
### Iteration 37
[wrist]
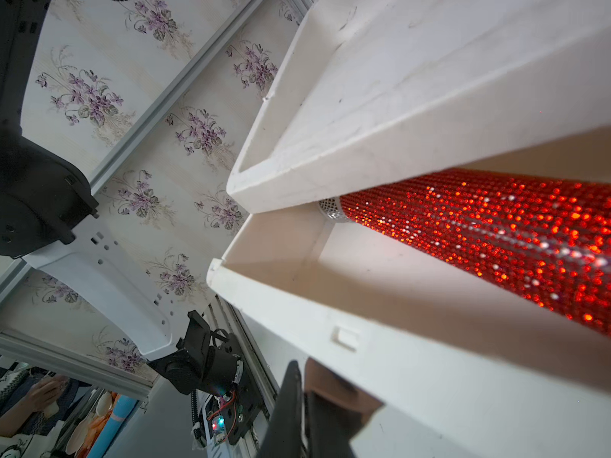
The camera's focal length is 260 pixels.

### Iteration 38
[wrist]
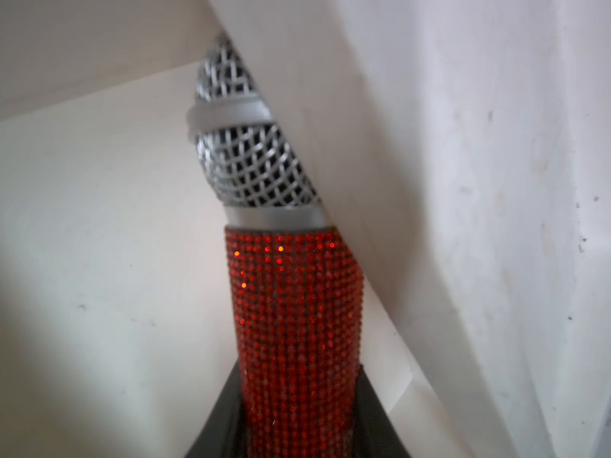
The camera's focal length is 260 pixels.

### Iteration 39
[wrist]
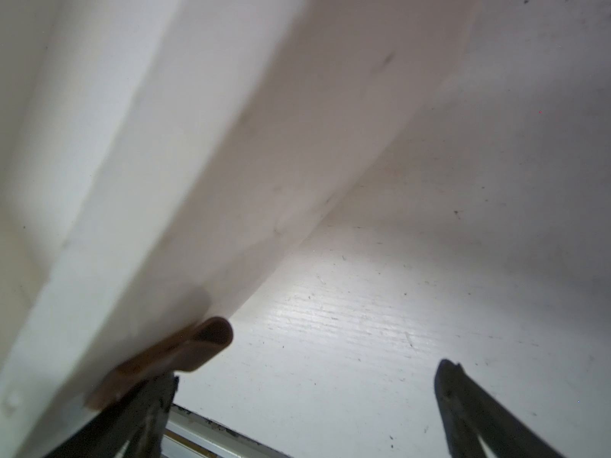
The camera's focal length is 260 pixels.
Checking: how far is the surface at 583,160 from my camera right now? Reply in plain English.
Its depth is about 127mm.

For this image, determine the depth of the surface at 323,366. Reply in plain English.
Roughly 187mm from the viewpoint.

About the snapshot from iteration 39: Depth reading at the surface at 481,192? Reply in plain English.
Roughly 144mm.

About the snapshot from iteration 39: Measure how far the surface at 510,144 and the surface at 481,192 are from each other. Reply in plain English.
~26mm

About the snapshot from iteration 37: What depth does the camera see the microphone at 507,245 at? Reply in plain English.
Maybe 85mm.

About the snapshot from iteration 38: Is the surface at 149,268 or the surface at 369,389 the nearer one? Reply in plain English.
Going with the surface at 369,389.

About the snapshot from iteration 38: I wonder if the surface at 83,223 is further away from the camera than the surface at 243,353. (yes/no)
yes

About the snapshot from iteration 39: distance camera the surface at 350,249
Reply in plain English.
Roughly 173mm.

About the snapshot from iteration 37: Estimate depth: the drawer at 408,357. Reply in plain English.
I'd say 63mm.

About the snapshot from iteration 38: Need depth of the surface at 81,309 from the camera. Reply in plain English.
Maybe 94mm.

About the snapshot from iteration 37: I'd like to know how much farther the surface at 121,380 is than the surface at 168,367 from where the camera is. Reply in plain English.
Looks like 263mm.

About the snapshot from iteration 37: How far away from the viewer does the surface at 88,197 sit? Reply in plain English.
287mm, roughly.

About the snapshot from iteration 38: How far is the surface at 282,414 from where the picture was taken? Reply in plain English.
It's 61mm away.

